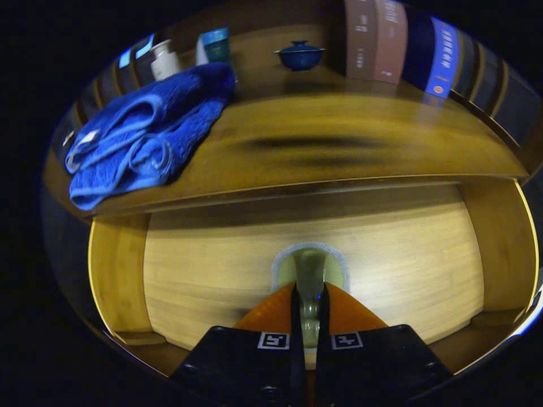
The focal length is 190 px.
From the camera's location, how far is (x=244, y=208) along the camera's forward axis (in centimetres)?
23.4

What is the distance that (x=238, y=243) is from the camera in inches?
8.29

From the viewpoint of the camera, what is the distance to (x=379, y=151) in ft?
0.323

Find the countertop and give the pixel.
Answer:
[353, 124]

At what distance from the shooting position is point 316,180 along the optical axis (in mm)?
95

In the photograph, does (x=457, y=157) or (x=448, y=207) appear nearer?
(x=457, y=157)

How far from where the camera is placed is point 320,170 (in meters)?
0.098

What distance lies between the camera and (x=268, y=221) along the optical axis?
21.8 centimetres

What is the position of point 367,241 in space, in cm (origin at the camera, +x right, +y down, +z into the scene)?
(10.3, 4.8, 17.9)

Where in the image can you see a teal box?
(216, 45)

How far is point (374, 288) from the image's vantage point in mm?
149

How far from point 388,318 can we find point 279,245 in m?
0.154

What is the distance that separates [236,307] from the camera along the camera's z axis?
0.557 ft

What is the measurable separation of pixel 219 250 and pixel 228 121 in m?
0.159

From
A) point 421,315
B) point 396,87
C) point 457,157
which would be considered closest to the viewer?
point 457,157

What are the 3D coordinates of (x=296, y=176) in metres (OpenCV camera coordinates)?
(0.013, -0.017, 0.099)

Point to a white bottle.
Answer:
[163,59]

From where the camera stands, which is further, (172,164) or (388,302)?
(388,302)

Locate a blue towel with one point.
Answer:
(143, 135)

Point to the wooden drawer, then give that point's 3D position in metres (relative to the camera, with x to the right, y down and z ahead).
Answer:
(410, 265), at (0.149, 0.080, 0.150)

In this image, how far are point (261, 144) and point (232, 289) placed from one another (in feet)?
0.553

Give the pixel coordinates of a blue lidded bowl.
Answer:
[300,55]

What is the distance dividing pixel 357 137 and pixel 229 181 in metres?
0.089
